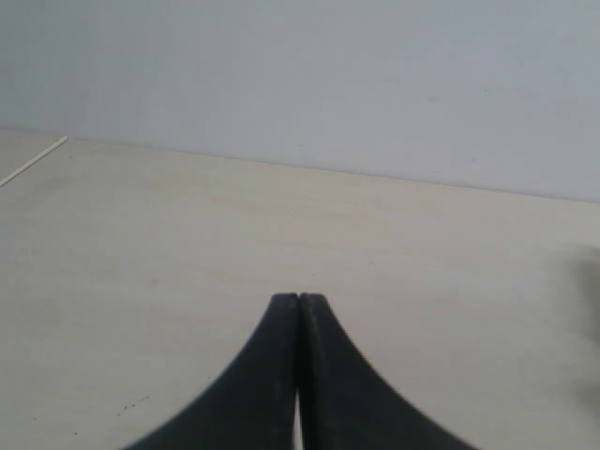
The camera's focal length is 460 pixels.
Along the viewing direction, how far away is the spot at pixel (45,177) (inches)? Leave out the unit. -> 24
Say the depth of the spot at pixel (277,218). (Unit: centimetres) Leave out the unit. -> 57
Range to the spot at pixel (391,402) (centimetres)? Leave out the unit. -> 7
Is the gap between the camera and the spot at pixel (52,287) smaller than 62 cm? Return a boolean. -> true
